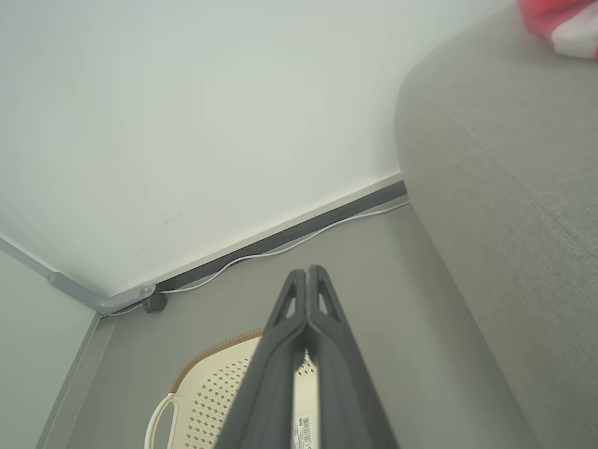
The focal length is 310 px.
Measured from the camera, the closer of the spot at pixel (352,69) and the seat @ (560,174) is the seat @ (560,174).
Measured from the camera, the basket @ (217,380) is 509 mm away.
The camera is separated from the spot at pixel (169,381) by 687 mm.
